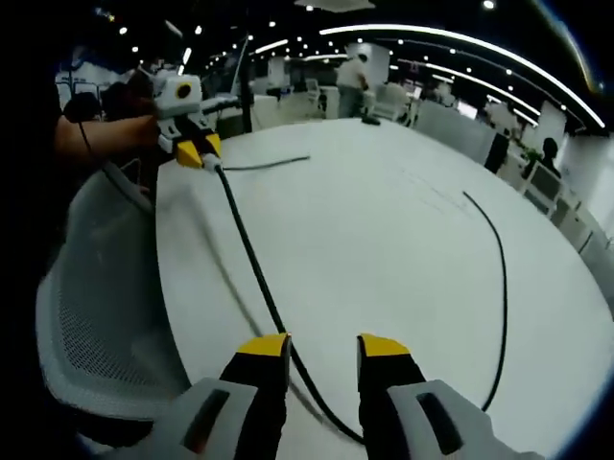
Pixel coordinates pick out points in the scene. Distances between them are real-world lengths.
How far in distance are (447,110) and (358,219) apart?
1.03 m

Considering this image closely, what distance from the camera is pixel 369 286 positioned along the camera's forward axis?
0.25 metres

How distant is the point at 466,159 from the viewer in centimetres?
72.2

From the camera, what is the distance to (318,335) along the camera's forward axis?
0.655 feet

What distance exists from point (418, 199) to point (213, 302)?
43.1 centimetres

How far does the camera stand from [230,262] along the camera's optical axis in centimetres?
26.9

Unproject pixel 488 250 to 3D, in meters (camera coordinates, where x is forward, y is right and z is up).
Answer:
(0.293, 0.346, -0.024)

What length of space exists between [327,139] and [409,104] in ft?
10.84

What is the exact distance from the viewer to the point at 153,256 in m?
0.28

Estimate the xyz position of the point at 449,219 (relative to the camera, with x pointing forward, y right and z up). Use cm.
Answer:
(35.6, 28.1, 3.9)

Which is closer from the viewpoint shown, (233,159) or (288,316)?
(288,316)

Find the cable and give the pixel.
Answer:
(254, 264)

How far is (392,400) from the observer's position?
46 millimetres

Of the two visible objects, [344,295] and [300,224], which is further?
[300,224]

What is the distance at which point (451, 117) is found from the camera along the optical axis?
0.77 m

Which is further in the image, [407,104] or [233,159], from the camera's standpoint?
[407,104]

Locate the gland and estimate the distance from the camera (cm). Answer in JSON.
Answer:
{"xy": [213, 166], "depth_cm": 20.9}

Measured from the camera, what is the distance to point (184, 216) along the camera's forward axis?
13.61 inches

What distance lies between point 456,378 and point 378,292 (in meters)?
0.15

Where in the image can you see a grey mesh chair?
(97,317)
